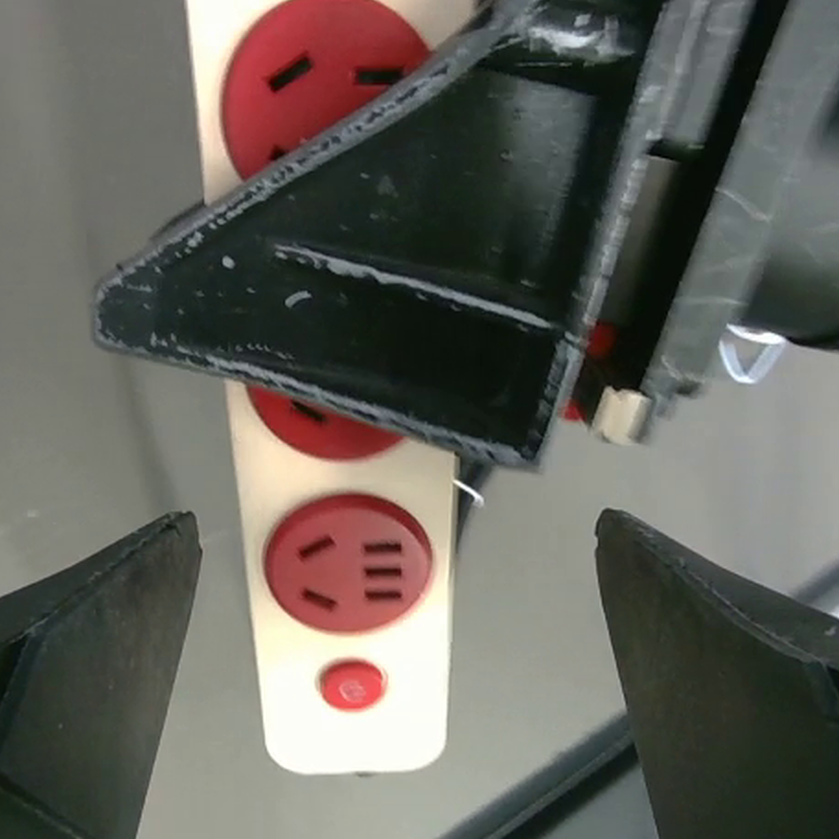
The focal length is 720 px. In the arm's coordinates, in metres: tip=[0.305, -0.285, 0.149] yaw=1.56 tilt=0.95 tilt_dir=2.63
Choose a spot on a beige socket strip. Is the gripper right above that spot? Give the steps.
Beige socket strip: pixel (394, 735)
Where the gripper would land: (394, 529)
Error right in the image ≈ 0.013 m
Error up in the image ≈ -0.055 m
Image right, in the arm's axes = (cos(yaw), sin(yaw)) = (cos(1.56), sin(1.56)) = (0.011, 1.000)
Image up, in the arm's axes = (-sin(yaw), cos(yaw)) = (-1.000, 0.011)
Move = error right × image right + error up × image up = 0.013 × (0.011, 1.000) + (-0.055) × (-1.000, 0.011) = (0.055, 0.012) m
Target = tip + move = (0.305, -0.285) + (0.055, 0.012) = (0.360, -0.273) m
Distance to move = √(0.055² + 0.012²) = 0.056 m
Lined up (within 0.02 m)? 0.056 ≥ 0.02, so no
